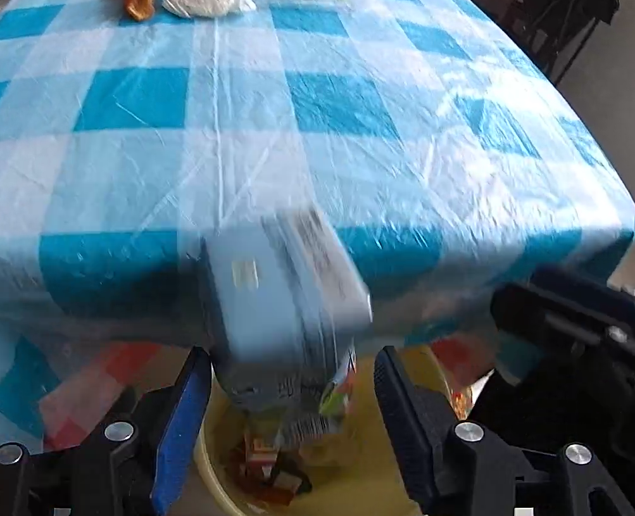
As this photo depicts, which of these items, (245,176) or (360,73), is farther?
(360,73)

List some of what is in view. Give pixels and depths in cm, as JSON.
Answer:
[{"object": "blue milk carton", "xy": [287, 309], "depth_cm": 11.2}]

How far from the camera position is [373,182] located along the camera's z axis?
17.0 centimetres

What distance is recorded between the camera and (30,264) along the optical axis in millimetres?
115

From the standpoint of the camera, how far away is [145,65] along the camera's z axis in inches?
7.16

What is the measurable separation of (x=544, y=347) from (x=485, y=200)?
3.66 inches

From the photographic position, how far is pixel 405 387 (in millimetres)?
95

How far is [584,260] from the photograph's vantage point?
222mm

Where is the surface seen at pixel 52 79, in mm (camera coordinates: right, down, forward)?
(-144, -99, 162)

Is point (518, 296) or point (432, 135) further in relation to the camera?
point (432, 135)

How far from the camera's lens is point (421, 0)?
334 mm

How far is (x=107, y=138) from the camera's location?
14.8 centimetres

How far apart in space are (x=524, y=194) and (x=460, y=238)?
0.064 meters

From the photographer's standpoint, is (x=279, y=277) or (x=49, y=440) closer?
(x=279, y=277)

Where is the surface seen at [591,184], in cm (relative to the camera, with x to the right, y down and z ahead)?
(19.6, -5.1, 22.4)

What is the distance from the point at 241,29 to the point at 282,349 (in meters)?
0.213

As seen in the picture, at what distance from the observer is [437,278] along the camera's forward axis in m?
0.179

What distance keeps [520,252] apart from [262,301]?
0.464 feet
